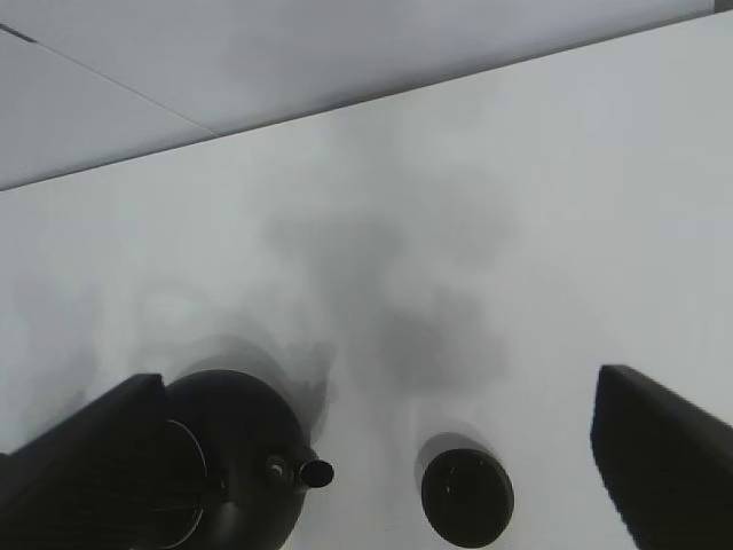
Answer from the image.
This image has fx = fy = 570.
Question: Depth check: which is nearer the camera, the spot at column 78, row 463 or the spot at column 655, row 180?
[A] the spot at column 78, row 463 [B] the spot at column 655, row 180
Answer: [A] the spot at column 78, row 463

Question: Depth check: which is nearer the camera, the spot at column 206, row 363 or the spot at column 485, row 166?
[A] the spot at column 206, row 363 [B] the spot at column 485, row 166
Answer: [B] the spot at column 485, row 166

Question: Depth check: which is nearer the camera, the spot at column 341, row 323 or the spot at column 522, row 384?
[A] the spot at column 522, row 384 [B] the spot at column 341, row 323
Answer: [A] the spot at column 522, row 384

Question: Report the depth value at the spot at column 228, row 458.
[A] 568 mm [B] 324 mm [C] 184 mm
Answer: [B] 324 mm

